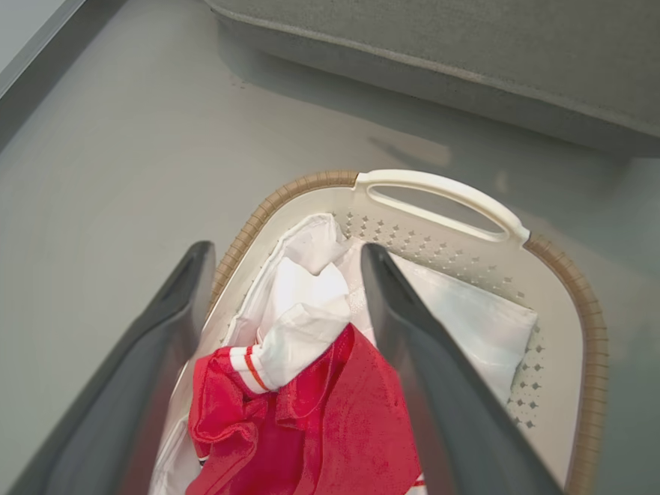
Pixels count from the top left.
What's the camera depth reading for point (641, 458)? Tell me briefly.
It's about 37.4 centimetres away.
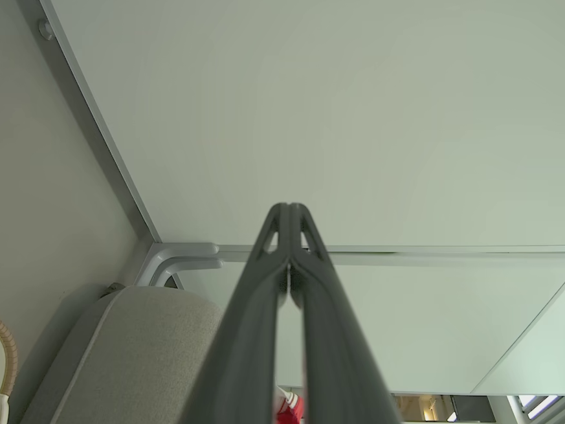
What's the camera depth reading for point (159, 320)? Tell me briefly.
It's about 62.7 centimetres away.
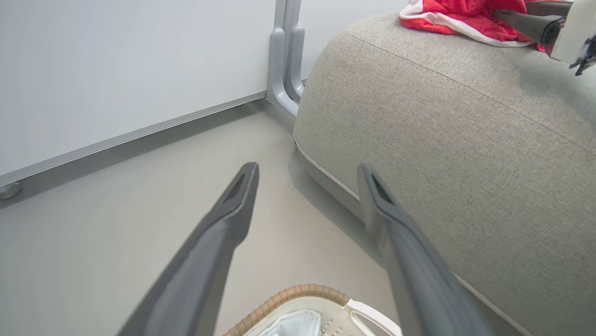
What's the camera depth reading for point (439, 275)? Tell me briefly.
It's about 6.3 centimetres away.
